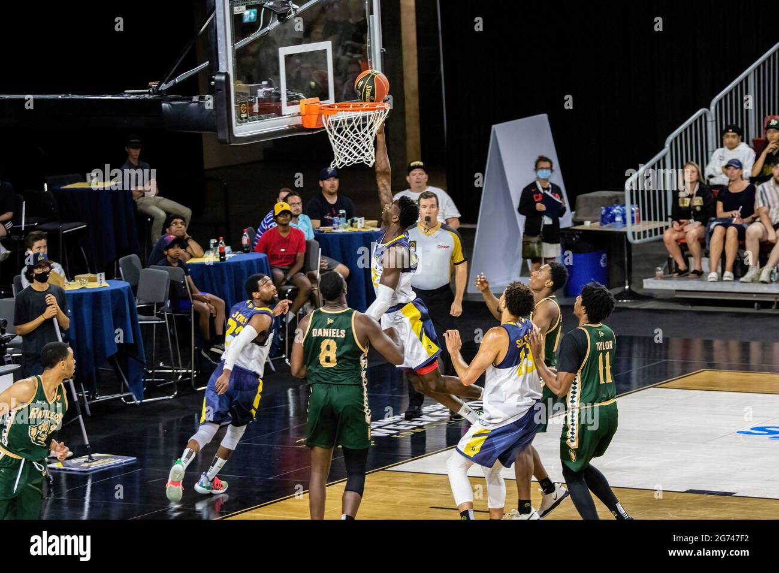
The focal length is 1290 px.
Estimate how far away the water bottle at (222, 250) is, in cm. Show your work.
Edges: (220, 236), (222, 261)
True span ≈ 26.0 cm
Span in pixels = √((222 − 220)² + (261 − 236)²) = 25 px
Depth = focal length × true span / span in pixels = 1290 × 26.0 / 25 = 1341.6 cm
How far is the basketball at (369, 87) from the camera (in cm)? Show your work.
Edges: (354, 85), (389, 85)
True span ≈ 29.7 cm
Span in pixels = 389 − 354 = 35 px
Depth = focal length × true span / span in pixels = 1290 × 29.7 / 35 = 1094.7 cm
